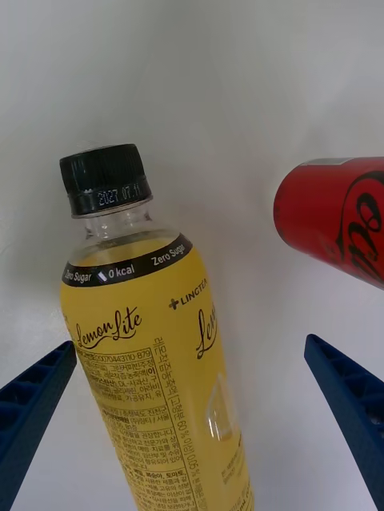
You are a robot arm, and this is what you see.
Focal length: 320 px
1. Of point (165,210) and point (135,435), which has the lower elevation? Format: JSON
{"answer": "point (165,210)"}
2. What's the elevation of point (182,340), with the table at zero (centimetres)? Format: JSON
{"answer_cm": 6.2}
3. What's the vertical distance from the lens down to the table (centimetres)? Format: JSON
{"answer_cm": 16.3}
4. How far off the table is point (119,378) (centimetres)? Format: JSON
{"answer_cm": 6.0}
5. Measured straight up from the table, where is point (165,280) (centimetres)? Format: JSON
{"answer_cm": 5.9}
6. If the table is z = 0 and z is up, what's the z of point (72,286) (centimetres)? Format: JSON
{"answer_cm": 4.9}
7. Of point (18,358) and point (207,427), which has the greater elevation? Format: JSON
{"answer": "point (207,427)"}
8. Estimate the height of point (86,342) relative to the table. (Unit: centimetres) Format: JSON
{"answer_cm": 5.4}
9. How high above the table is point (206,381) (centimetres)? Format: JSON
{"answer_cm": 5.9}
